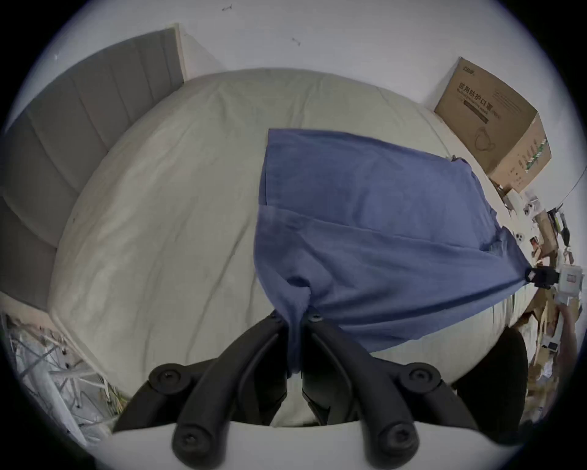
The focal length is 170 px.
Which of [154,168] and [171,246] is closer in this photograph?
[171,246]

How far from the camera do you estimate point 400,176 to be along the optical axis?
0.840ft

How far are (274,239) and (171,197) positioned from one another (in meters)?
0.172

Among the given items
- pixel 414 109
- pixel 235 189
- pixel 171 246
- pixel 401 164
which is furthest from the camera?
pixel 414 109

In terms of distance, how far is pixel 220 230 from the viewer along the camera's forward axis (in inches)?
7.73

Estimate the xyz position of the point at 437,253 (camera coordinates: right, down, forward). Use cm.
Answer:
(20.3, 2.5, 19.1)

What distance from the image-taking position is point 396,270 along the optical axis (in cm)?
18.0

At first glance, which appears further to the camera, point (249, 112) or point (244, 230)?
point (249, 112)

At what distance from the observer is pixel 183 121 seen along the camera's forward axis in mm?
313

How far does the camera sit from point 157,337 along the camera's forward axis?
13.4 cm

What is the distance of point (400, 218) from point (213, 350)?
28.2 centimetres

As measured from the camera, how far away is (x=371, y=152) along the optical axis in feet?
0.897

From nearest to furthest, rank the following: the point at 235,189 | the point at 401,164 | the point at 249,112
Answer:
the point at 235,189 < the point at 401,164 < the point at 249,112

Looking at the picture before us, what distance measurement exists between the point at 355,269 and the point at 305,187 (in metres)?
0.123

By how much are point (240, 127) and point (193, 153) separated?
108mm

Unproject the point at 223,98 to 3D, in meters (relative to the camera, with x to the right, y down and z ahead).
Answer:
(-0.201, -0.393, 0.373)

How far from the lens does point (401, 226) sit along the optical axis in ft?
0.695

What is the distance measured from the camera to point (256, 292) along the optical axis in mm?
170

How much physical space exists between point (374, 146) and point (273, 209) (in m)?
0.238

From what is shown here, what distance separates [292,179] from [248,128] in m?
0.171

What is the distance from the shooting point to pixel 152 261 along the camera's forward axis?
17.1 centimetres

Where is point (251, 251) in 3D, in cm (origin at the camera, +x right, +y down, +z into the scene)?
(-4.7, 1.7, 18.8)
